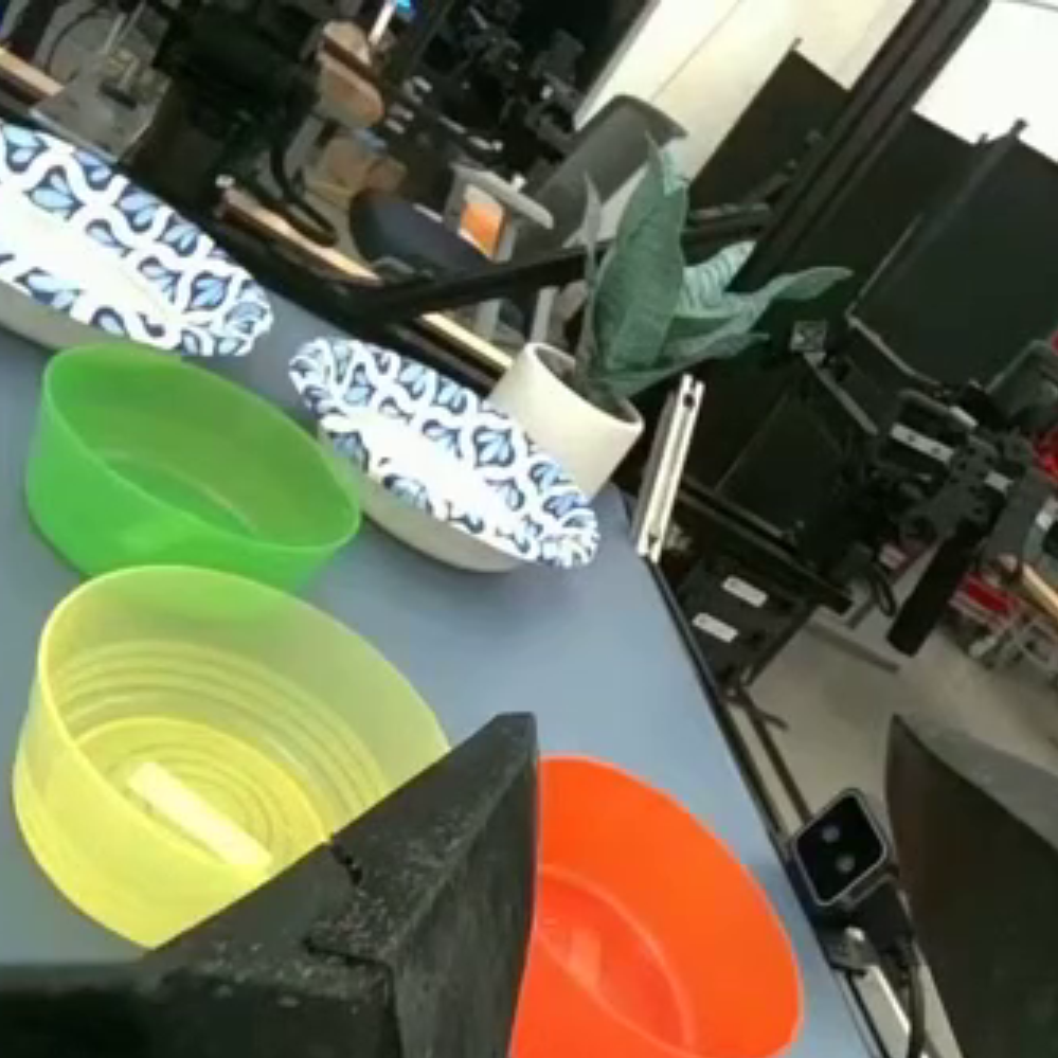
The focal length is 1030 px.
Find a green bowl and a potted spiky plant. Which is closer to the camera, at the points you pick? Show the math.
Green bowl: pixel (179, 474), depth ≈ 41.5 cm
Potted spiky plant: pixel (665, 316), depth ≈ 58.6 cm
Compare the depths: 41.5 < 58.6
Closer to the camera: green bowl
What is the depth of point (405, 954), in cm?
6.0
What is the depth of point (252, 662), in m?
0.320
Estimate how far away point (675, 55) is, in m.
3.326
